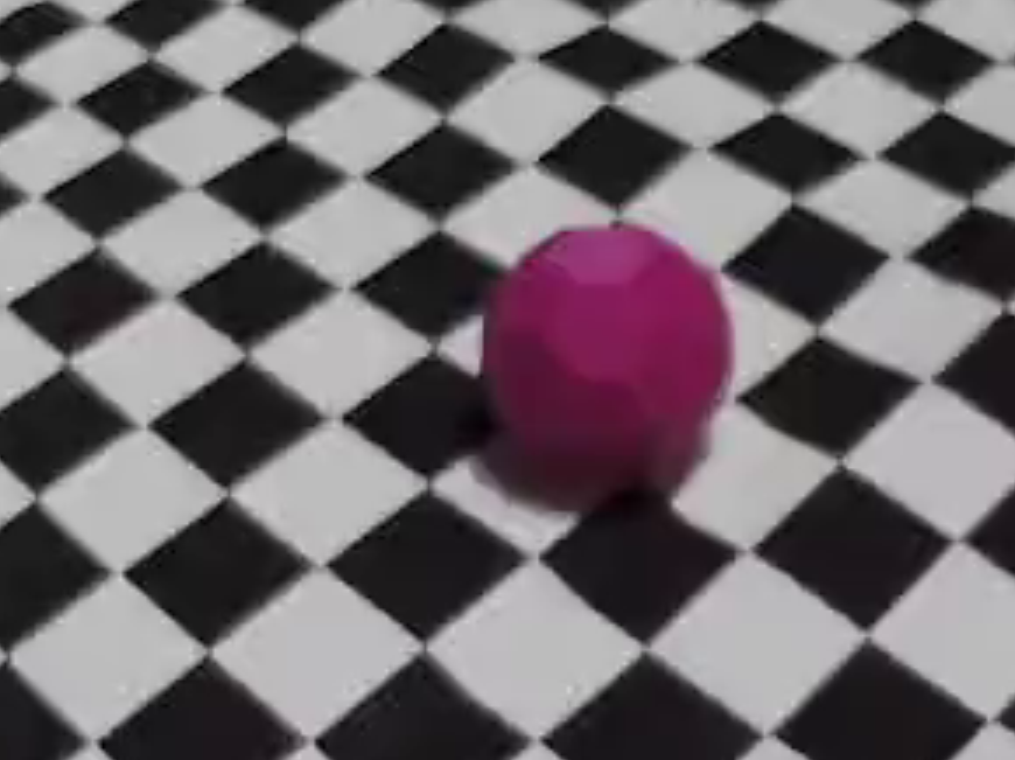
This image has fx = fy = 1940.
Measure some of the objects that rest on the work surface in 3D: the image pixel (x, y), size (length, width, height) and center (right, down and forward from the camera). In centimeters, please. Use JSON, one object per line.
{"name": "magenta faceted ball", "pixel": [607, 351], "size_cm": [3.1, 2.1, 3.2], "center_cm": [1.3, 0.0, 25.3]}

